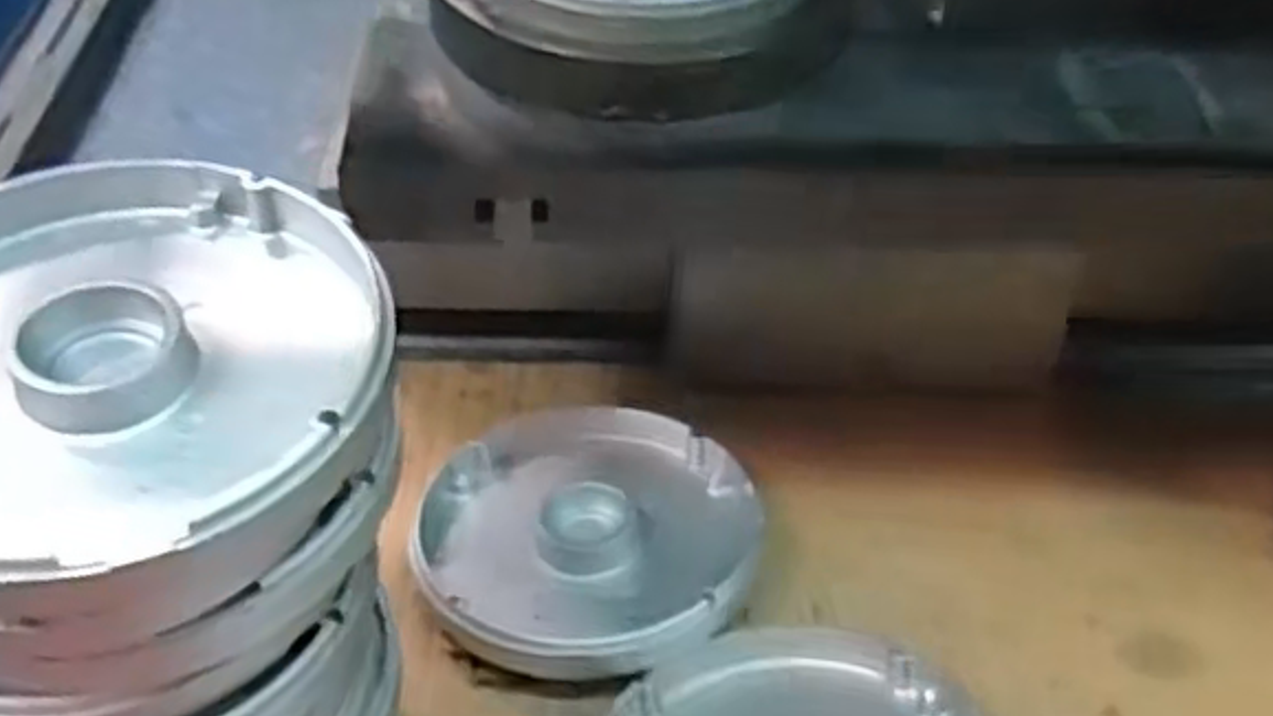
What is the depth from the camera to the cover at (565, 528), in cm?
53.8
